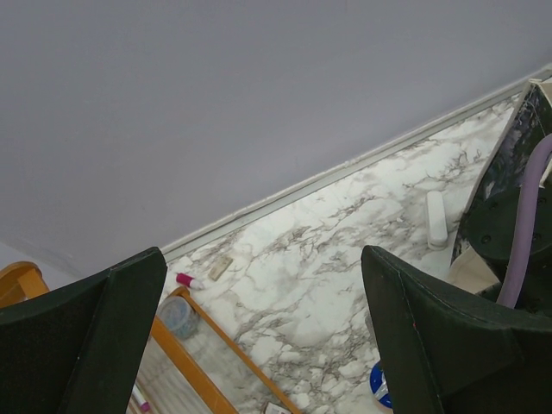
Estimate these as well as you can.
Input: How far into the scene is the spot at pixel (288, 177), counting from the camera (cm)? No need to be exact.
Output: 72cm.
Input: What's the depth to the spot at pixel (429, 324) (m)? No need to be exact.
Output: 0.09m.
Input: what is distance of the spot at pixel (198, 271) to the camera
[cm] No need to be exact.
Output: 68cm.
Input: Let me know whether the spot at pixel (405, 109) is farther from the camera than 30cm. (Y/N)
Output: Y.
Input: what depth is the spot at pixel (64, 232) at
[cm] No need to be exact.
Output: 60cm.
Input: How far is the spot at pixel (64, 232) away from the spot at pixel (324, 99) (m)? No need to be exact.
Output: 0.52m.
